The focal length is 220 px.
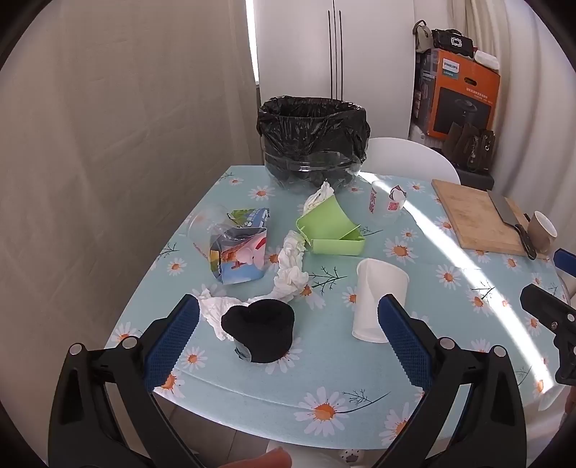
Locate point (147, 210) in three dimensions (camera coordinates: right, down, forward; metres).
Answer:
(-0.420, -0.070, 0.566)

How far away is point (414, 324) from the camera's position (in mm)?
76

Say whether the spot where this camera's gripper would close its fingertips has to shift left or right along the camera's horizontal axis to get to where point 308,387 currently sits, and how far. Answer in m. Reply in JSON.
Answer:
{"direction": "right", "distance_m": 0.024}

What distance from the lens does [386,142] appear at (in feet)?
1.967

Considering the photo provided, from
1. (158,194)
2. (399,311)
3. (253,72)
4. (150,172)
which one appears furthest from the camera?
(253,72)

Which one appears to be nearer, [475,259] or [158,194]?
[475,259]

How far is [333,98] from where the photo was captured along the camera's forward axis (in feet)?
3.883

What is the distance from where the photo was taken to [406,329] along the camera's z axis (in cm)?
7.7

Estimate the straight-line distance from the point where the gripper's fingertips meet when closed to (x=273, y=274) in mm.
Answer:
211

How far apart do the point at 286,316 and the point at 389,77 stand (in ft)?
4.708

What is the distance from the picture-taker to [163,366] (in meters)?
0.065

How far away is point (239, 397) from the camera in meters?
0.203

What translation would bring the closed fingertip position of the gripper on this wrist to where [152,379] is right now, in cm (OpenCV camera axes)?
(-4.9, 1.8, -7.5)

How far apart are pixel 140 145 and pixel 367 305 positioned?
656mm

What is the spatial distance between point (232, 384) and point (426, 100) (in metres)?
1.445

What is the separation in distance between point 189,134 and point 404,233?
75.7 centimetres

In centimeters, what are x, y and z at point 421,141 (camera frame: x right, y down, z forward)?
(79.6, -54.8, 106.4)

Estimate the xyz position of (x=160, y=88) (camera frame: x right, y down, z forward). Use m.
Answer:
(-0.397, -0.451, 0.492)

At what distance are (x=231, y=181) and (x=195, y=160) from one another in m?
0.324

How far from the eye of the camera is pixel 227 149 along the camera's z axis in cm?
99.6

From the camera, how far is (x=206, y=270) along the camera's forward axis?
0.349m

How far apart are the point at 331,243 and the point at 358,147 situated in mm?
197

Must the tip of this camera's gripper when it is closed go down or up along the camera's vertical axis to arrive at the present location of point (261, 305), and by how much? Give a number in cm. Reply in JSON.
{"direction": "down", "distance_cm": 4.2}

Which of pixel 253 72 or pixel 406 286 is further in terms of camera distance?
pixel 253 72

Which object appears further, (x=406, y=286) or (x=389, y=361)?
(x=406, y=286)

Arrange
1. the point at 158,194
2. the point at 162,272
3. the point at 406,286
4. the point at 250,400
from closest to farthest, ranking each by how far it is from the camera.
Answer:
the point at 250,400 < the point at 406,286 < the point at 162,272 < the point at 158,194

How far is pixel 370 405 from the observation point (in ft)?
0.606
